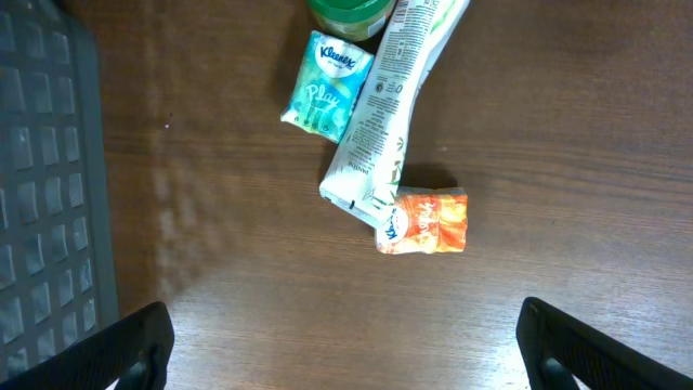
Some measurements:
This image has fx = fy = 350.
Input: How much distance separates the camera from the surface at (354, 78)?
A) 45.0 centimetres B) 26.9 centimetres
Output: B
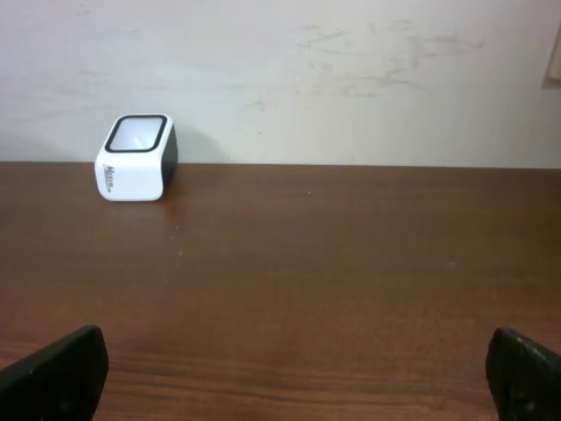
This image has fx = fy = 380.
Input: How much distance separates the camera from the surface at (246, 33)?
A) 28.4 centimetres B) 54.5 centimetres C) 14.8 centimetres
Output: B
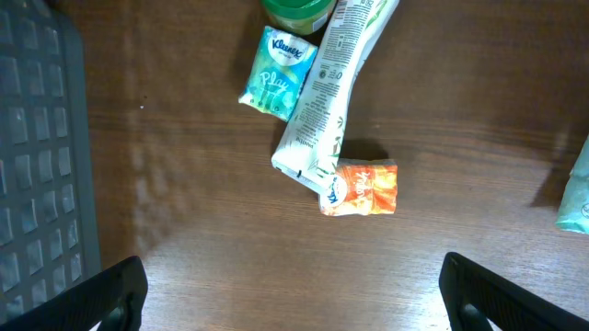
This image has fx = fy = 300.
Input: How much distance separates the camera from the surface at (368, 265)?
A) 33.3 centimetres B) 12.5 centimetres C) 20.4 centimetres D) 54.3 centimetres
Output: A
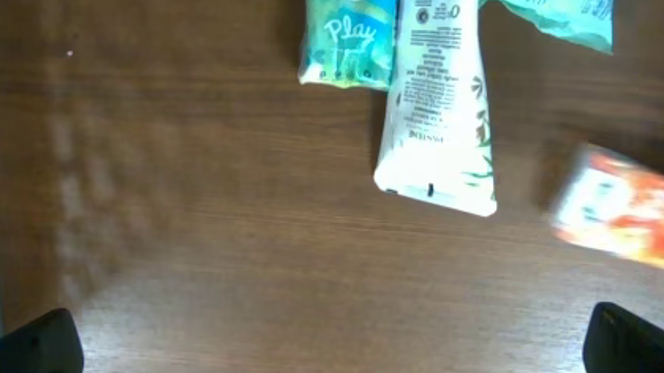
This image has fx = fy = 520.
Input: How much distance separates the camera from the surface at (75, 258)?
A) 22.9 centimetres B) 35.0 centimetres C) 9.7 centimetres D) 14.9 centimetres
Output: B
